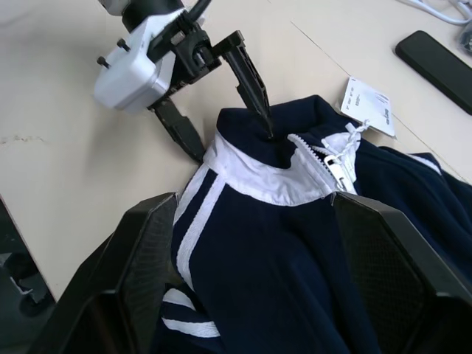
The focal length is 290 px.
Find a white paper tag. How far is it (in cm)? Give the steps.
Location: (364, 103)
Endpoints: (344, 93), (391, 117)
Span in the image = sqrt((391 - 344)^2 + (117 - 93)^2) = 53 px
Actual span: about 5.9 cm
Distance from the camera = focal length * actual span / span in the image = 290 * 5.9 / 53 = 32.3 cm
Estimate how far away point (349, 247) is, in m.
0.093
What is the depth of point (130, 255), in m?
0.064
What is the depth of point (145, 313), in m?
0.070
